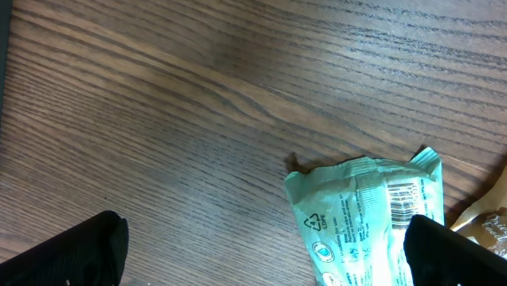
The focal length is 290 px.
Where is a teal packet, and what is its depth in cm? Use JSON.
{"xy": [357, 200], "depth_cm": 14.6}
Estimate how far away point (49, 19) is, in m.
0.160
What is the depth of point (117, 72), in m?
0.164
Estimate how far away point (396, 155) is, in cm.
15.8
